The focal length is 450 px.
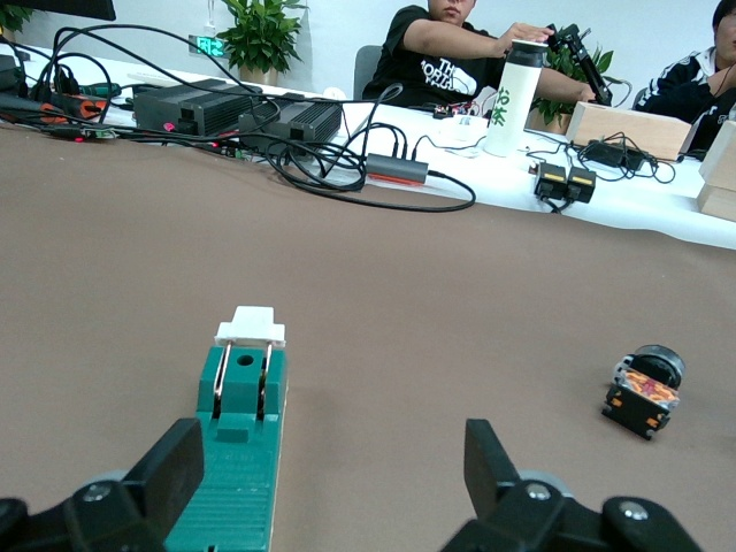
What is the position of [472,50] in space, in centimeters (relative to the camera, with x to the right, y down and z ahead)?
(33.2, -76.1, 145.6)

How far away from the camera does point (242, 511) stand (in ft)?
0.614

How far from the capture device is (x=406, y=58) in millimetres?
1583

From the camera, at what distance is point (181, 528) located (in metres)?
0.177

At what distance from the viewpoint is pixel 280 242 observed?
45.9cm

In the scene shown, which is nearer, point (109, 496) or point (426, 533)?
point (109, 496)

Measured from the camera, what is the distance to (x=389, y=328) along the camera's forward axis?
35.9cm

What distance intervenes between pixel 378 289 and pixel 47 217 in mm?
335

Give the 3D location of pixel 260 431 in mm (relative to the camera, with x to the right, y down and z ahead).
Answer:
(-56, 75, 223)

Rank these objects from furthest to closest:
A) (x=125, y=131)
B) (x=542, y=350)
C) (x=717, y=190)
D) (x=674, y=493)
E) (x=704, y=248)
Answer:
(x=717, y=190), (x=125, y=131), (x=704, y=248), (x=542, y=350), (x=674, y=493)

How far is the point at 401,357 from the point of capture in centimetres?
33.2

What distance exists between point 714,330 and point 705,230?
1.215ft

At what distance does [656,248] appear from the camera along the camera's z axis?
0.577 meters

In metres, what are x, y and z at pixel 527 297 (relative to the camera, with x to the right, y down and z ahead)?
(0.151, 0.015, 0.431)

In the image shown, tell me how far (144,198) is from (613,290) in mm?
525

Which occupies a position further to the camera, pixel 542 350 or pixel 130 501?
pixel 542 350

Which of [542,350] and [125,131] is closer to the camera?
[542,350]

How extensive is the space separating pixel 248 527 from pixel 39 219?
40.7 cm

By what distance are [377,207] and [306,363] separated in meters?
0.306

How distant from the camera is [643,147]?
3.586ft

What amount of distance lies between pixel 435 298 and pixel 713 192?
672mm

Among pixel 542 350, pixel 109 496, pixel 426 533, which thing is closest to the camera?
pixel 109 496

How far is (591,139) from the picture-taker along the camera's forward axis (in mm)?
1015
